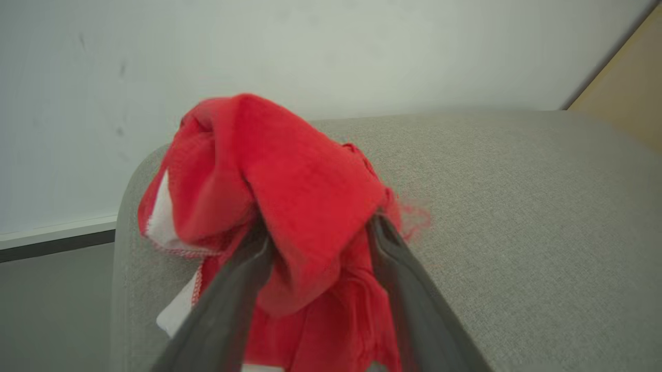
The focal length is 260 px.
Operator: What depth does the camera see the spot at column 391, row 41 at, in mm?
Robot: The depth is 392 mm.
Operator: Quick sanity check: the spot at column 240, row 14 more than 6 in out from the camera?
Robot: yep
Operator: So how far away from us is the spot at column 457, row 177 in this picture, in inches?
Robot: Roughly 9.2 in from the viewpoint.
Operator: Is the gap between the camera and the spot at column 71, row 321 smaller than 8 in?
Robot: nope
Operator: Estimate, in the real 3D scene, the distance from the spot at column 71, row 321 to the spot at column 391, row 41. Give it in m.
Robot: Just about 0.687 m.
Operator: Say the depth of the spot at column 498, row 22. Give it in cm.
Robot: Roughly 42.2 cm.
